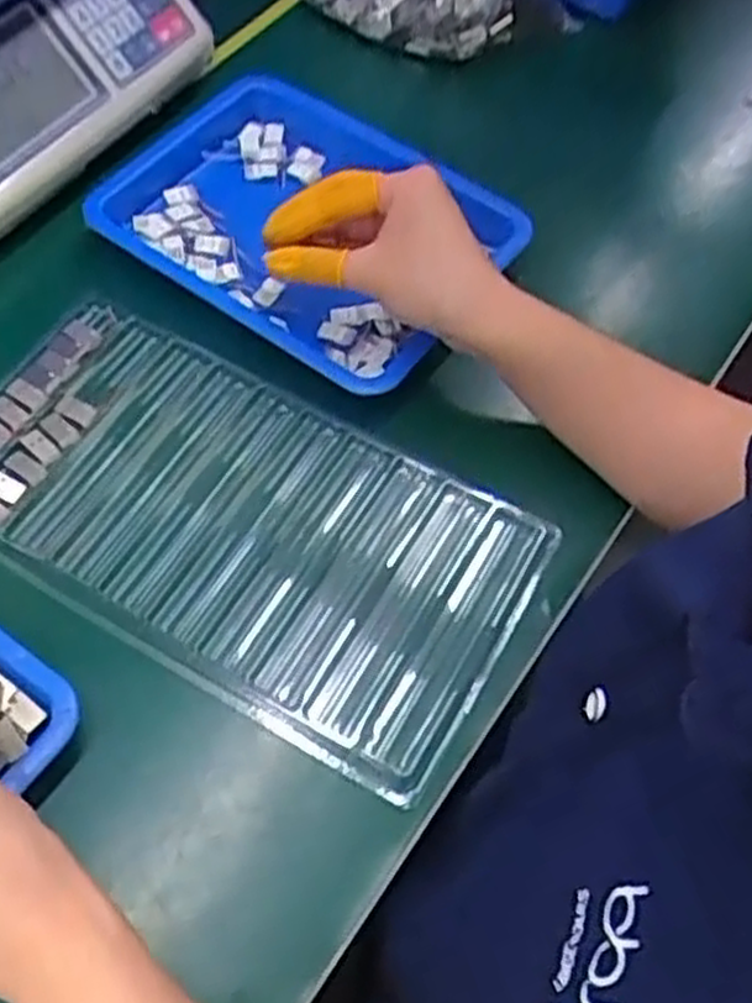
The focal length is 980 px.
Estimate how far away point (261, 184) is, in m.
0.566
